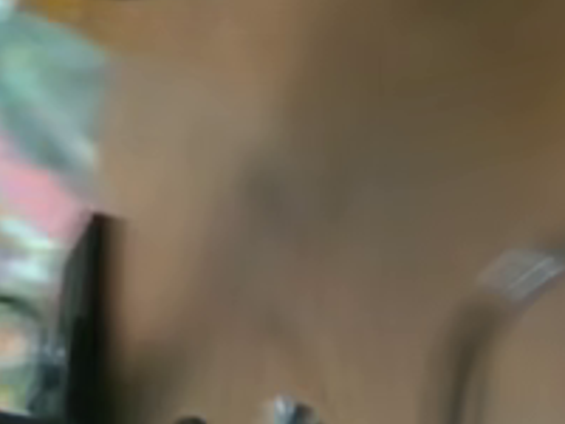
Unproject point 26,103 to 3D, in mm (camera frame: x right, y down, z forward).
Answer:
(-298, -127, 1045)

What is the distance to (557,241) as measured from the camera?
0.814ft

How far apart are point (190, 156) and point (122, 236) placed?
0.101 meters

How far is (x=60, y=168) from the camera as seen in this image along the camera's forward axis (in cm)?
111.1

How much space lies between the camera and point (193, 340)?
0.444 meters

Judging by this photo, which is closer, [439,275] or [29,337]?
[439,275]

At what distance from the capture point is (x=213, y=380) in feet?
1.342

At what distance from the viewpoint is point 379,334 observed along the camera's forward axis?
307 millimetres

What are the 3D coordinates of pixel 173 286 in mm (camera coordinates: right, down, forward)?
(-59, 40, 495)

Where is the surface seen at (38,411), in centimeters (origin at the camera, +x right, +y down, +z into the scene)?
(-14.1, 11.4, 52.4)

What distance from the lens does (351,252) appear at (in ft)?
1.121

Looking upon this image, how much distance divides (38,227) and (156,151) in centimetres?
60.5

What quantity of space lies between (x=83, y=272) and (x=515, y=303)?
0.403 m

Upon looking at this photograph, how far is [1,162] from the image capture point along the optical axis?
1.097 metres

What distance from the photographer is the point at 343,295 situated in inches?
13.20

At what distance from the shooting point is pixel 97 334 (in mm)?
564

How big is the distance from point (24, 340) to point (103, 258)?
0.250 feet

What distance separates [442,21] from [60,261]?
0.409 m

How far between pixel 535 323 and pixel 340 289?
0.104 m
